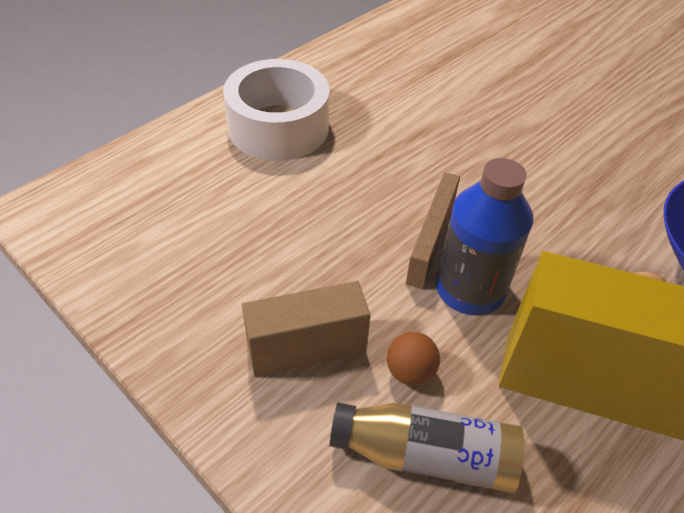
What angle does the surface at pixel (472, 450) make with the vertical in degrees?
64

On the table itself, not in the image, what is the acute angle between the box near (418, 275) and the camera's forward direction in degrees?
18

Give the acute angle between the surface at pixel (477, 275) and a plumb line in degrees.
0

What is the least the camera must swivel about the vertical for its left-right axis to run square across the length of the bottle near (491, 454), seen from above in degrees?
81

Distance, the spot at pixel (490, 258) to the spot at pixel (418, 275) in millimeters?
76

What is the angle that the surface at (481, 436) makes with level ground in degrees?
1

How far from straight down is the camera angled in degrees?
40

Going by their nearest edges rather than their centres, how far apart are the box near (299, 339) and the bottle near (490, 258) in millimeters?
76

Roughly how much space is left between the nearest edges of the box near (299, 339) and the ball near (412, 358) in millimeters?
17

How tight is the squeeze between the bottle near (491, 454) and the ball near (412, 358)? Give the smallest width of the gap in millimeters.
23

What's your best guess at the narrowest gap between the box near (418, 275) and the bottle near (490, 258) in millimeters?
8

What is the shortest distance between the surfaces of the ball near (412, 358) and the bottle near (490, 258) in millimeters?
52

